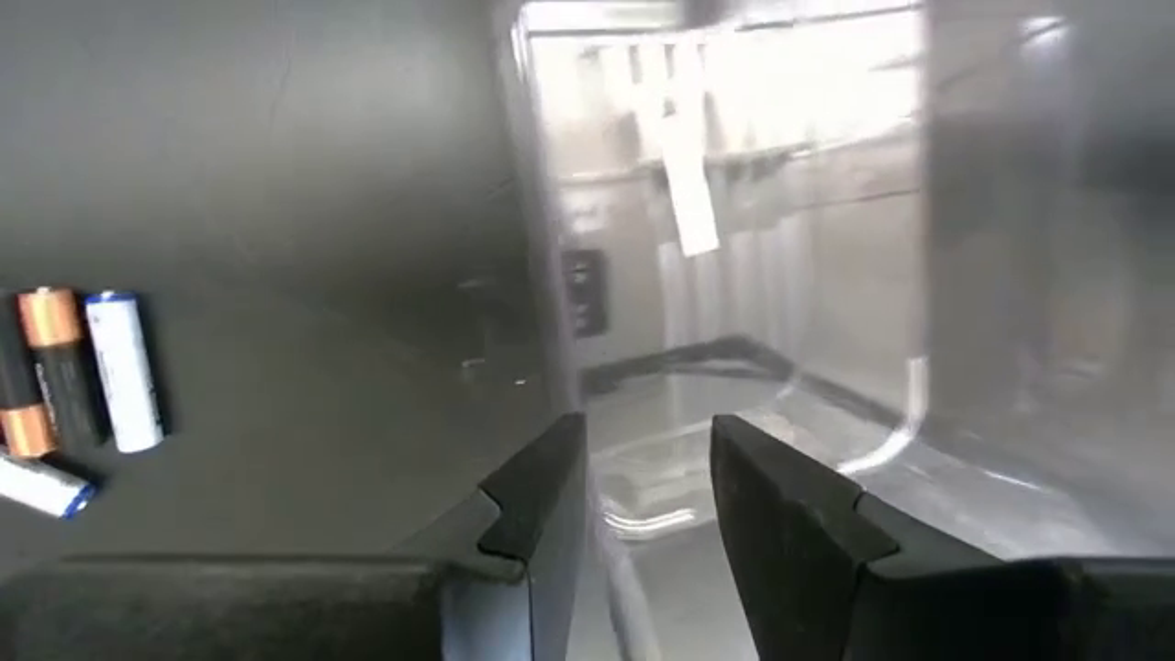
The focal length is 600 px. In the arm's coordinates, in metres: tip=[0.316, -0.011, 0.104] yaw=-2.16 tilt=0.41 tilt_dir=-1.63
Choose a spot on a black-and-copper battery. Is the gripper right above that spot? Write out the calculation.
Black-and-copper battery: at (50, 318)
Spot straight below the gripper: (523, 353)
Error right in the image ~ -0.123 m
Error up in the image ~ 0.018 m
Image right, in the arm's axes = (cos(yaw), sin(yaw)) = (cos(-2.16), sin(-2.16)) = (-0.556, -0.831)
Image up, in the arm's axes = (-sin(yaw), cos(yaw)) = (0.831, -0.556)
Move = error right * image right + error up * image up = -0.123 * (-0.556, -0.831) + 0.018 * (0.831, -0.556) = (0.083, 0.092) m
Target = tip + move = (0.316, -0.011) + (0.083, 0.092) = (0.399, 0.081) m
Length of the move = sqrt(0.083**2 + 0.092**2) = 0.124 m
Lined up (within 0.02 m)? 0.124 >= 0.02, so no
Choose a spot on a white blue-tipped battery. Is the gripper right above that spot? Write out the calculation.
White blue-tipped battery: at (112, 305)
Spot straight below the gripper: (523, 353)
Error right in the image ~ -0.111 m
Error up in the image ~ 0.020 m
Image right, in the arm's axes = (cos(yaw), sin(yaw)) = (cos(-2.16), sin(-2.16)) = (-0.556, -0.831)
Image up, in the arm's axes = (-sin(yaw), cos(yaw)) = (0.831, -0.556)
Move = error right * image right + error up * image up = -0.111 * (-0.556, -0.831) + 0.020 * (0.831, -0.556) = (0.078, 0.081) m
Target = tip + move = (0.316, -0.011) + (0.078, 0.081) = (0.394, 0.070) m
Length of the move = sqrt(0.078**2 + 0.081**2) = 0.112 m
Lined up (within 0.02 m)? 0.112 >= 0.02, so no
